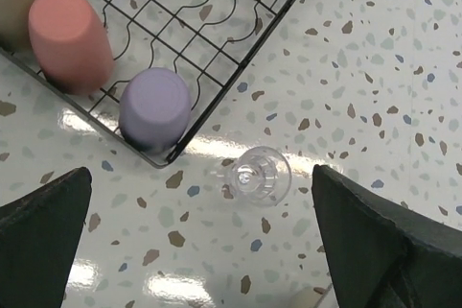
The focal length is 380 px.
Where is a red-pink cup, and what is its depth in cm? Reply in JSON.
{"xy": [68, 36], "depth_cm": 31.8}
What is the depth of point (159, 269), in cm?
42.0
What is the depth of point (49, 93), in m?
0.433
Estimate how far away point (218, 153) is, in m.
0.462
